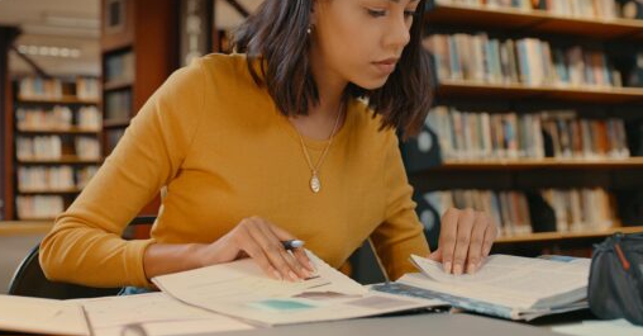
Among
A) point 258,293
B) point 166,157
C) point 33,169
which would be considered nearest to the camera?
point 258,293

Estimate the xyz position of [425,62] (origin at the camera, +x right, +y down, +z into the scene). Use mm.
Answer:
(216, -219, 1832)

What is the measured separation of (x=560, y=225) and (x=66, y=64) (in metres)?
10.6

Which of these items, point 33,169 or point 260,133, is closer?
point 260,133

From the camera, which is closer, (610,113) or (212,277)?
(212,277)

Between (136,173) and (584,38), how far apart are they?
4.56 metres

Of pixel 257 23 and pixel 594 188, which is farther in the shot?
pixel 594 188

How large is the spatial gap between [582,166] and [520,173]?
0.49m

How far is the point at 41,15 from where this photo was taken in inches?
375

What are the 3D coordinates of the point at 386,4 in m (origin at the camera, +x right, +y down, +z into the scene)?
(0.11, -0.28, 1.53)

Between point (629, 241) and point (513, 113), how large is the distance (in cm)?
417

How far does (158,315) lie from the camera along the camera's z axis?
1022mm

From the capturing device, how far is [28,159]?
1067 centimetres

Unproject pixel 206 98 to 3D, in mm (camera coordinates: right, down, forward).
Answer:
(-208, -126, 1571)

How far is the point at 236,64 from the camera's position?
5.51 ft

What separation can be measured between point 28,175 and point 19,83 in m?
1.17

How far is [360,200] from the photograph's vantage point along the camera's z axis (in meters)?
1.67

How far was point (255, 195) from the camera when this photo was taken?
1552 mm

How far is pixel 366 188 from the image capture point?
169cm

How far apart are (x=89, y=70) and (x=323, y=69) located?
1371 cm

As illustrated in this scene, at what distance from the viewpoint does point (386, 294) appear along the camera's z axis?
1108 millimetres

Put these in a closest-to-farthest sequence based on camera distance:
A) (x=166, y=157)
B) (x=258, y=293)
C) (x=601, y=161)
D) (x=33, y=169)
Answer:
(x=258, y=293) → (x=166, y=157) → (x=601, y=161) → (x=33, y=169)

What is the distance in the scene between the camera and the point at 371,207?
1.69m
